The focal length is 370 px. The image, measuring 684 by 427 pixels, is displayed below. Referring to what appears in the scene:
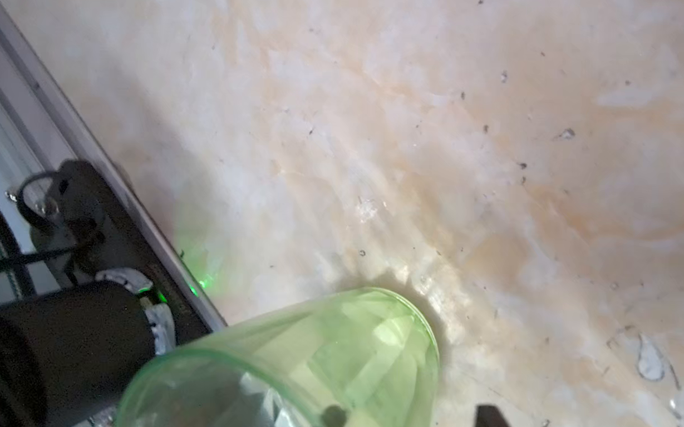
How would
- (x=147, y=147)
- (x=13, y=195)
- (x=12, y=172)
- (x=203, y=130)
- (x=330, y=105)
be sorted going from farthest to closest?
(x=12, y=172) → (x=13, y=195) → (x=147, y=147) → (x=203, y=130) → (x=330, y=105)

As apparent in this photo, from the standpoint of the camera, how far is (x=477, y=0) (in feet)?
0.456

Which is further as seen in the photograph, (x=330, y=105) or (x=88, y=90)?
(x=88, y=90)

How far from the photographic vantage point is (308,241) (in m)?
0.190

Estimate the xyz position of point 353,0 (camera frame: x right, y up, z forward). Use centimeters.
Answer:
(0.6, 8.6, 16.5)

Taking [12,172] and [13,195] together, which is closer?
[13,195]

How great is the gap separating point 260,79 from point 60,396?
0.155 meters

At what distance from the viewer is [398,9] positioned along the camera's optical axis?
0.155 meters

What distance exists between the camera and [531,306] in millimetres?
138

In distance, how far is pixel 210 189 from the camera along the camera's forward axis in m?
0.219

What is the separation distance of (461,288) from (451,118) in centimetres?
6.7

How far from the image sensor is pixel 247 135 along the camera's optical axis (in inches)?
7.94

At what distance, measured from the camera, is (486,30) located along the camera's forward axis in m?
0.138

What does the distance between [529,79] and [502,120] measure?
0.017 metres

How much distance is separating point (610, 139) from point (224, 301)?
0.202 meters

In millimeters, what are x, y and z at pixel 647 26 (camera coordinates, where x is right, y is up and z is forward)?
(103, 59, 111)

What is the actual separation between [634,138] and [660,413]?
0.316ft

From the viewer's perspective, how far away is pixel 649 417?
120 mm

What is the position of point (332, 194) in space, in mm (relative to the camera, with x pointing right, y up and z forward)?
(-3, 8, 180)

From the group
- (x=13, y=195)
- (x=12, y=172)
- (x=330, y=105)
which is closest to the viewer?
(x=330, y=105)

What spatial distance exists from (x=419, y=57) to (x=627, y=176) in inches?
3.56

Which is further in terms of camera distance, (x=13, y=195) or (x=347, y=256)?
(x=13, y=195)

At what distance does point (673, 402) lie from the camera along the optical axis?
11.5 centimetres
